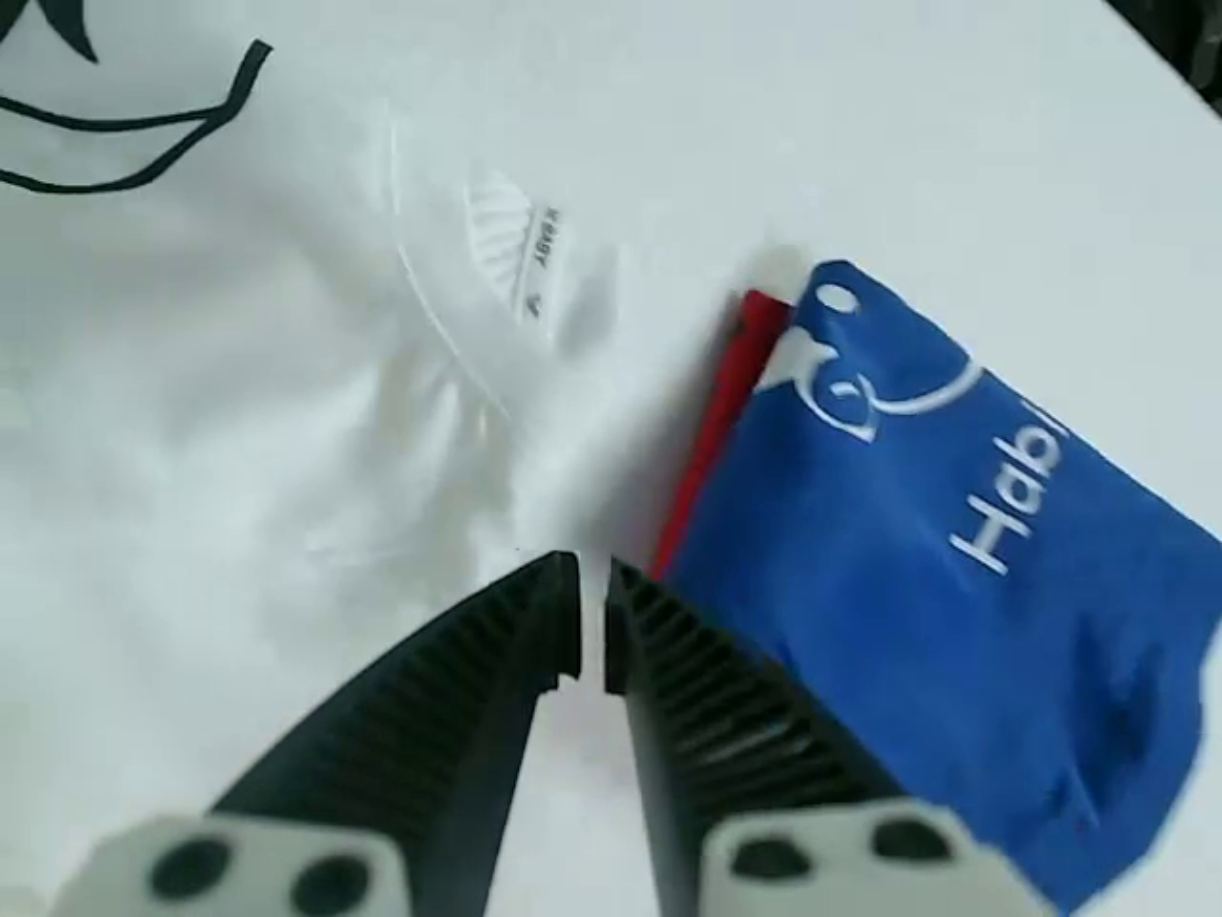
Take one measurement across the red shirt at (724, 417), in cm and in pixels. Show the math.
Actual span ≈ 9.1 cm
Edge pixels: (671, 564), (769, 295)
Span in pixels = sqrt((769 - 671)^2 + (564 - 295)^2) = 286 px
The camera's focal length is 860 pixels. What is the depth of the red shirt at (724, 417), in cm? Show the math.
Depth = focal length * actual span / span in pixels = 860 * 9.1 / 286 = 27.4 cm
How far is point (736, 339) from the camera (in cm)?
27.2
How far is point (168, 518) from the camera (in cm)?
20.9
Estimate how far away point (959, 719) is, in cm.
24.7
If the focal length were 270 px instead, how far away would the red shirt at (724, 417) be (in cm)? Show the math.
Depth = focal length * actual span / span in pixels = 270 * 9.1 / 286 = 8.6 cm
